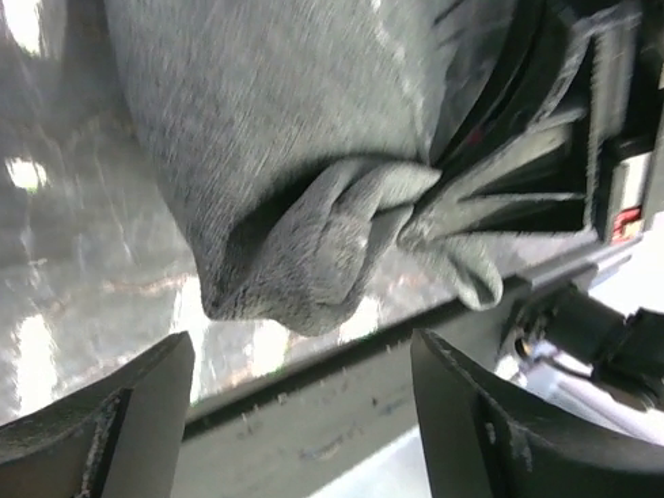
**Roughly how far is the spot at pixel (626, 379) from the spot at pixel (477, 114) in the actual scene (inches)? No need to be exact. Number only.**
14

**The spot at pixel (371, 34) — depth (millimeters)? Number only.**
185

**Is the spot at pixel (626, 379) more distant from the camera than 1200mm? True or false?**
False

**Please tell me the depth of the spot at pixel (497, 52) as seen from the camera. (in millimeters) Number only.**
237

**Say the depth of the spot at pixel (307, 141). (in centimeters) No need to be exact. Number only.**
17

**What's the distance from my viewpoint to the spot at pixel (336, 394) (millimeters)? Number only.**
311

